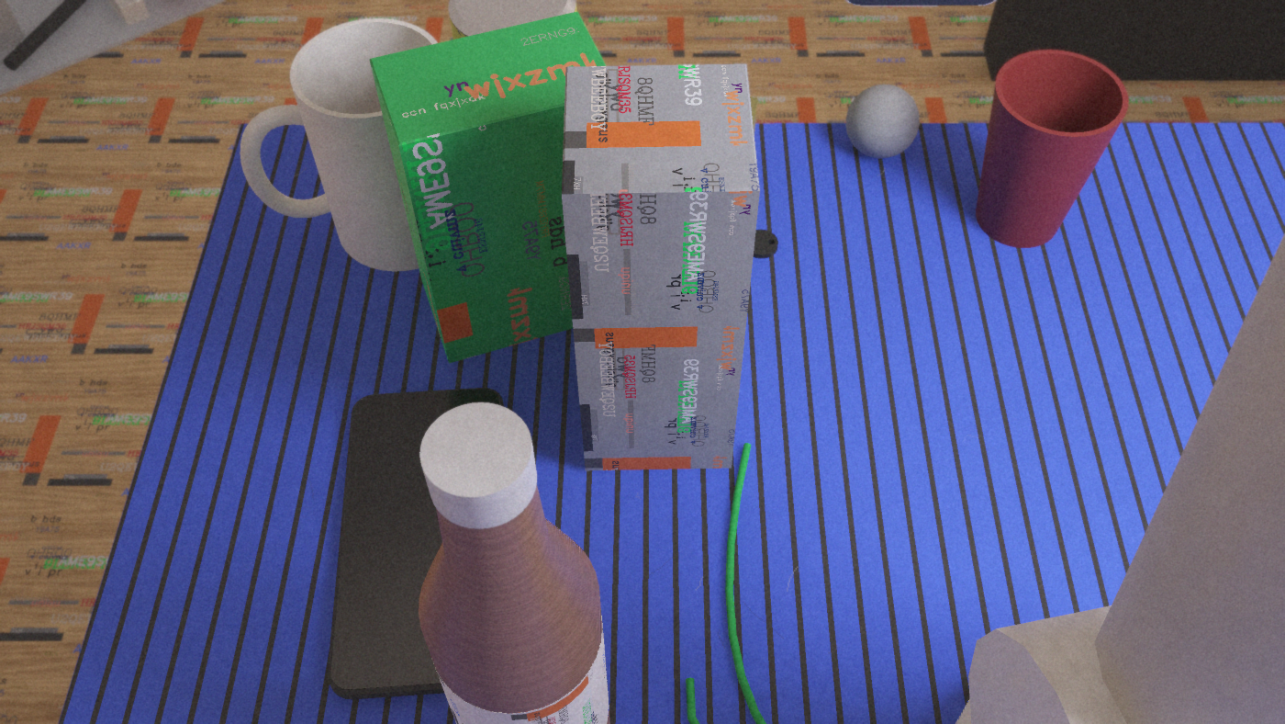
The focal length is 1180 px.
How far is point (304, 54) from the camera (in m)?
0.60
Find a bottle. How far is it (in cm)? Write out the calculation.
Location: (506, 582)
Edge pixels: (428, 572), (588, 559)
Size in pixels = √((588 - 428)² + (572 - 559)²) = 161 px
Physical size ≈ 5.2 cm
Depth = focal length · physical size / size in pixels = 1180 · 5.2 / 161 = 38.1 cm
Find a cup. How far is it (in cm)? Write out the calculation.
Location: (1036, 156)
Edge pixels: (982, 229), (1083, 56)
Size in pixels = √((1083 - 982)² + (229 - 56)²) = 200 px
Physical size ≈ 10.5 cm
Depth = focal length · physical size / size in pixels = 1180 · 10.5 / 200 = 62.0 cm
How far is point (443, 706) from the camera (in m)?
0.51
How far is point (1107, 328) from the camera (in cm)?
63.4
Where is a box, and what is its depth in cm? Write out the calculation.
Location: (659, 258)
Edge pixels: (568, 268), (752, 265)
Size in pixels = √((752 - 568)² + (268 - 265)²) = 184 px
Physical size ≈ 7.1 cm
Depth = focal length · physical size / size in pixels = 1180 · 7.1 / 184 = 45.5 cm
